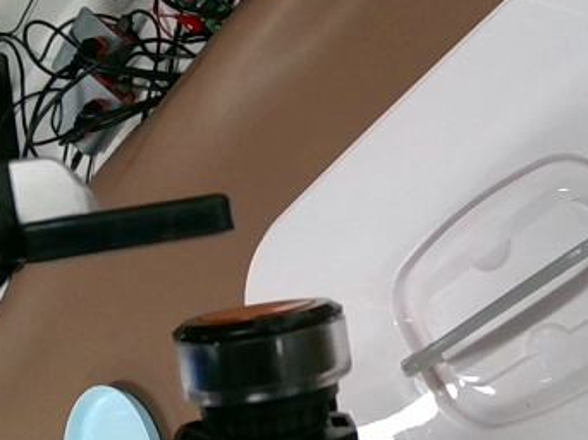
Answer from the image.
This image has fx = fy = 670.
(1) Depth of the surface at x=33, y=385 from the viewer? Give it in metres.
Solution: In camera coordinates, the surface at x=33, y=385 has a depth of 0.885 m.
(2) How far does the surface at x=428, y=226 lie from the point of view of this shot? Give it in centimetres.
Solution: The distance from the camera to the surface at x=428, y=226 is 32.7 cm.
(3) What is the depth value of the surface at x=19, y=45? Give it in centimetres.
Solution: The camera is separated from the surface at x=19, y=45 by 97.1 cm.
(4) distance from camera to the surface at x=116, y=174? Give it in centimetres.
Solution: The surface at x=116, y=174 appears at a camera distance of 77.4 cm.
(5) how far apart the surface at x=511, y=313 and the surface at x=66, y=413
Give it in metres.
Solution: Straight-line distance, the surface at x=511, y=313 to the surface at x=66, y=413: 0.682 m.
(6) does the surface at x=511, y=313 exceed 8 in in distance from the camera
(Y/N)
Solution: Y
